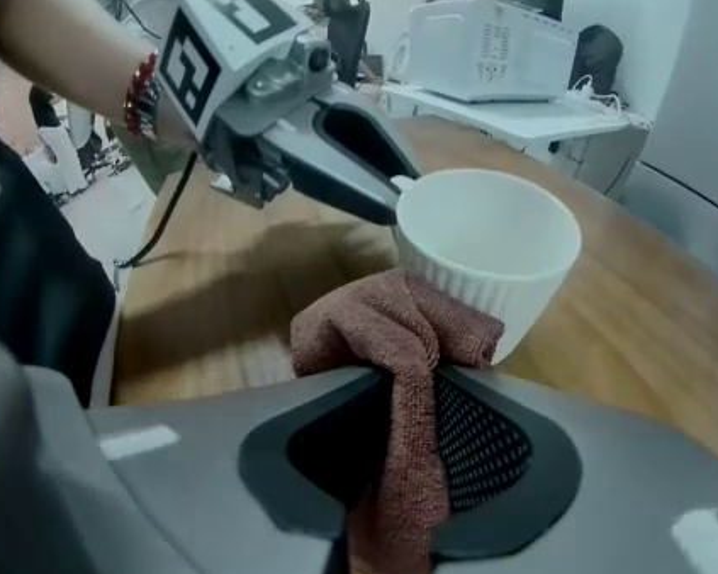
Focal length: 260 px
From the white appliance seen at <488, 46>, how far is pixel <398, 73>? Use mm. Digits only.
2295
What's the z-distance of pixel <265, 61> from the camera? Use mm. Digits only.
118
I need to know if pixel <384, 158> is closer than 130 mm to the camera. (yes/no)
No
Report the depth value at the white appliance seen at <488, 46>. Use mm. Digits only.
364
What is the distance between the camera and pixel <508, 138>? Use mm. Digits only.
371
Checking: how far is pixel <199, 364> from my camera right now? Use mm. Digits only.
185
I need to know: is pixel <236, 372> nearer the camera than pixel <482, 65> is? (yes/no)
Yes
